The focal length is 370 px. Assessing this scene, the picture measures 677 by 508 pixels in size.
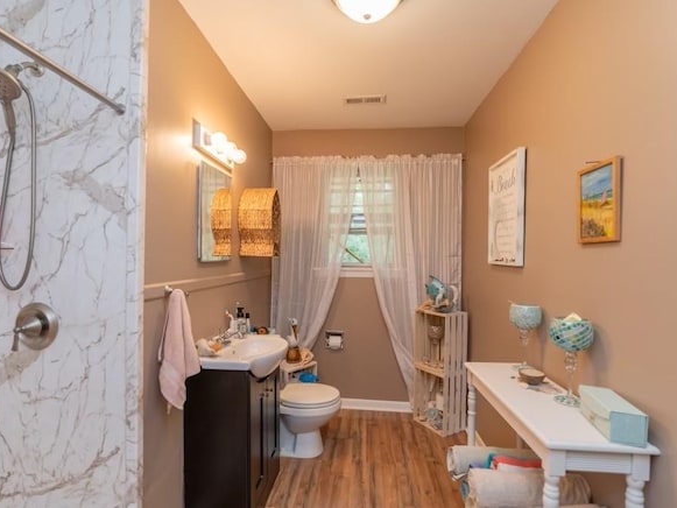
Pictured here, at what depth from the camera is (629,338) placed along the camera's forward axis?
1.25 meters

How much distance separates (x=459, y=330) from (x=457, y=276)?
510 millimetres

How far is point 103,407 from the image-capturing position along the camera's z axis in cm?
138

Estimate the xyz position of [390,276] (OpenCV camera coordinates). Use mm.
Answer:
(479, 208, 3388)

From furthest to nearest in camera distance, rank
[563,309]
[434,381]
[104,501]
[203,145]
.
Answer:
[434,381] → [203,145] → [563,309] → [104,501]

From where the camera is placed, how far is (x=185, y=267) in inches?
75.6

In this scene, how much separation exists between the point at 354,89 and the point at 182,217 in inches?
62.9

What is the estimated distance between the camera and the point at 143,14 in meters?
1.40

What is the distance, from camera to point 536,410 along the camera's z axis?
137 centimetres

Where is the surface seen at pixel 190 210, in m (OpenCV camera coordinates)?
(-0.78, -0.23, 1.97)

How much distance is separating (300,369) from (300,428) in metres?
0.51

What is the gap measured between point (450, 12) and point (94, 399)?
7.65ft

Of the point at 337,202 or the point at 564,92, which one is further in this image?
the point at 337,202

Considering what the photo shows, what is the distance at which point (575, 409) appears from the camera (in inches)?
53.9

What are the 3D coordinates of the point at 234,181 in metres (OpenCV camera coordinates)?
(-0.73, -0.51, 2.61)

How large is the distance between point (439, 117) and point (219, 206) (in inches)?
81.7

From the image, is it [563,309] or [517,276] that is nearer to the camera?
[563,309]

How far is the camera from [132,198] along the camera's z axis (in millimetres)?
1386

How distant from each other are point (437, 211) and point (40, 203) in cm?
282

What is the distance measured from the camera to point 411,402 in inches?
132

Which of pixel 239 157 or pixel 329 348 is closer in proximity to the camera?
pixel 239 157

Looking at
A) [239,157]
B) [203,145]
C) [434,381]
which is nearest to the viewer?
[203,145]

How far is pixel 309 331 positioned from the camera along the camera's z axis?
11.3 feet
